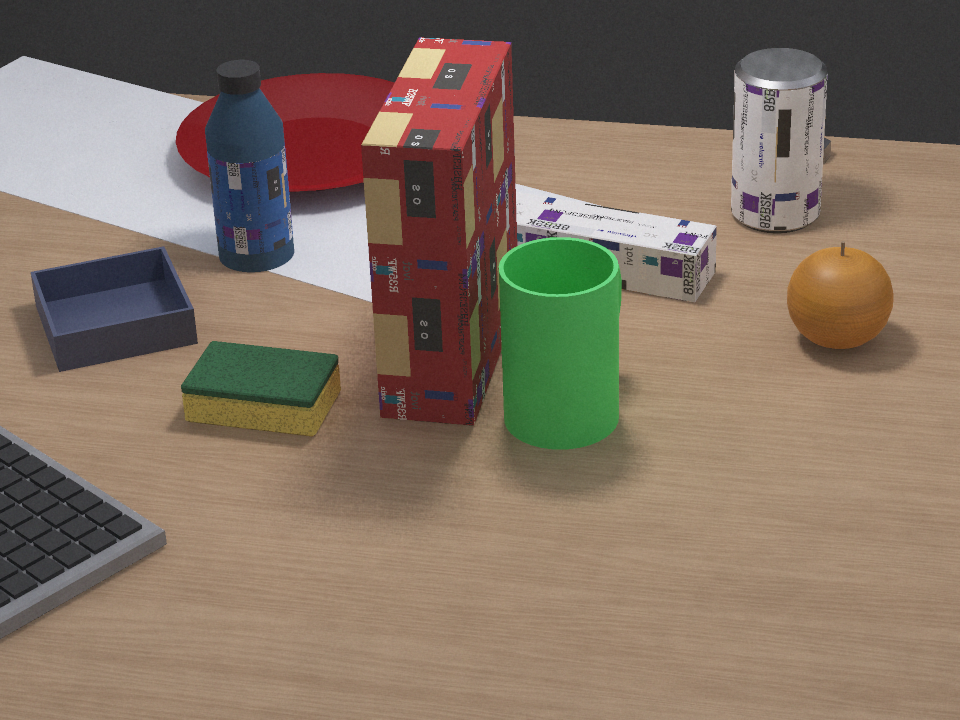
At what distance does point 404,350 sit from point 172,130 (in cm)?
48.7

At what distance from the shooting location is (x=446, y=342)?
141.1 centimetres

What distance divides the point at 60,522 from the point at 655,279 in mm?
463

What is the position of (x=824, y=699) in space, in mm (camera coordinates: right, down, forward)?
(186, 183, 1206)

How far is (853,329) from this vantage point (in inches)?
57.98

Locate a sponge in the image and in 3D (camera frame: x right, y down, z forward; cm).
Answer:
(261, 388), at (-14.0, 1.8, 143.7)

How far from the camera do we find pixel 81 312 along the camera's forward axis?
157.7 cm

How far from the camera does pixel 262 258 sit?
1.617 metres

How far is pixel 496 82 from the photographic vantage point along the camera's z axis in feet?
4.682

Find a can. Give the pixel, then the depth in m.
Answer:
(778,139), 1.600 m

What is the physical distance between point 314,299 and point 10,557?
35.5cm

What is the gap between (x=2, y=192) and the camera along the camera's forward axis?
1744mm

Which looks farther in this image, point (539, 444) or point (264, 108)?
point (264, 108)

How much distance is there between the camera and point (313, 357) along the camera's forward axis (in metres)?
1.467

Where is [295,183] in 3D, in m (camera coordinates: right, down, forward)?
(-0.142, -0.136, 1.729)

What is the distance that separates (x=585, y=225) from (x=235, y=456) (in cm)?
32.1

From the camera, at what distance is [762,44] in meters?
2.072

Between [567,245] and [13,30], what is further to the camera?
[13,30]
